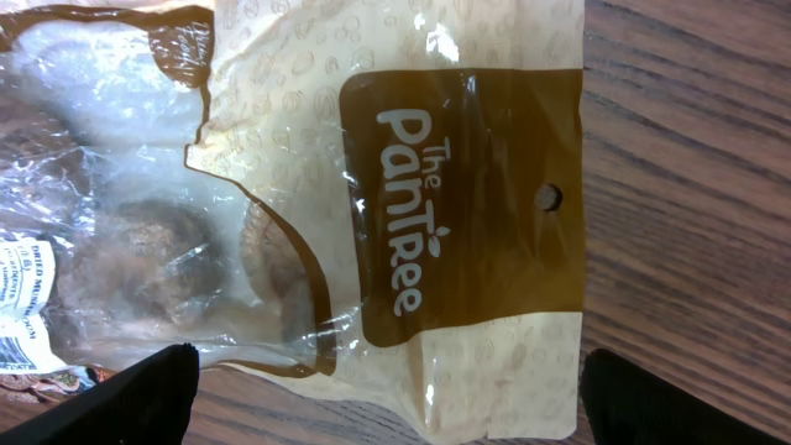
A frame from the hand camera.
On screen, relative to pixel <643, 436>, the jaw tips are higher.
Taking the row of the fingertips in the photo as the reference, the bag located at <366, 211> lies above it.
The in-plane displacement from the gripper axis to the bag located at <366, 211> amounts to 0.6 centimeters to the left and 3.3 centimeters up.
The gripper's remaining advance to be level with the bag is 1.7 centimeters.
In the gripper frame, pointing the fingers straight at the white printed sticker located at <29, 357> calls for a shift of 11.9 centimeters to the left and 2.4 centimeters down.
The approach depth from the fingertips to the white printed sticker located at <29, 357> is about 2.7 centimeters.
